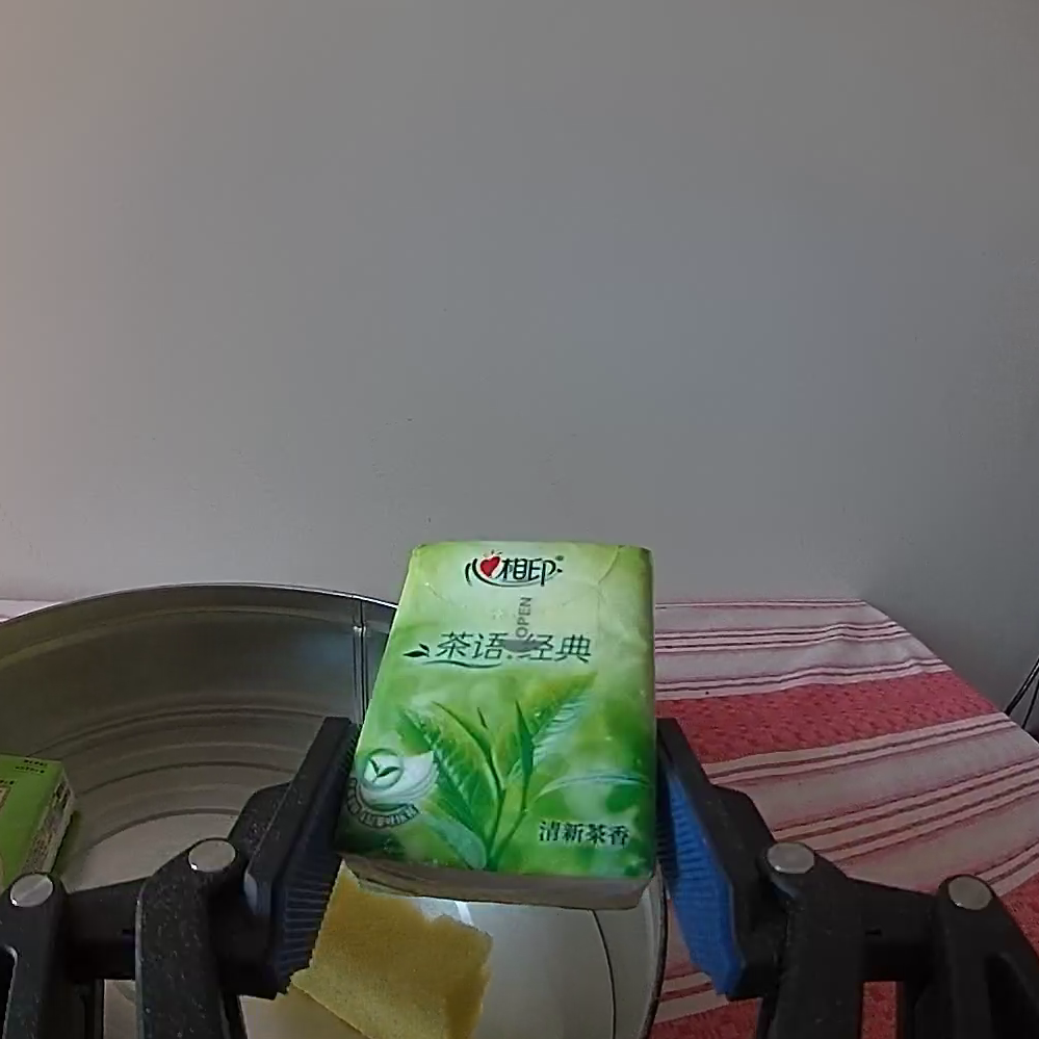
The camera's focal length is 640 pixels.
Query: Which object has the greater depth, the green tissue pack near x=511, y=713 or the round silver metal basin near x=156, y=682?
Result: the round silver metal basin
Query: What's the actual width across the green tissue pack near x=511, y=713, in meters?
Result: 0.050 meters
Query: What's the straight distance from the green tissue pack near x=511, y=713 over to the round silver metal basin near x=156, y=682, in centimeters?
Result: 20.1 centimeters
